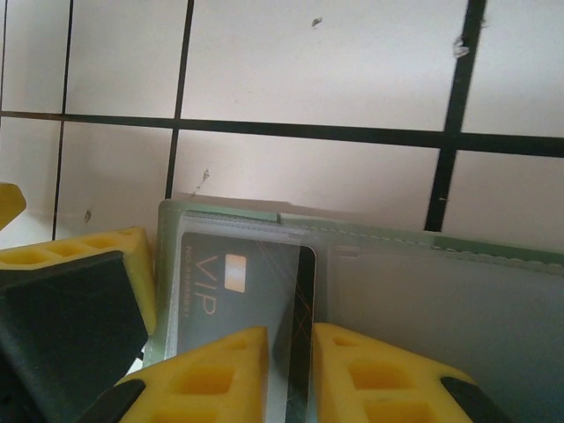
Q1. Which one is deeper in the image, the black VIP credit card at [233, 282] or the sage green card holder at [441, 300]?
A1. The black VIP credit card sits farther back.

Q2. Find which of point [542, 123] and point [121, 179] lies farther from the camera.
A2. Probably point [121, 179].

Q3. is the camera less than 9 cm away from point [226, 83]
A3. No.

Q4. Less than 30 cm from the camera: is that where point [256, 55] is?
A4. Yes.

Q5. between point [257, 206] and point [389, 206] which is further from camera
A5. Point [257, 206] is the farther one.

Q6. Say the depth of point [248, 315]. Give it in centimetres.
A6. Estimated at 11.0 cm.

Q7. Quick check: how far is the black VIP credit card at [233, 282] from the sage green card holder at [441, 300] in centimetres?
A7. Close to 6.2 cm.

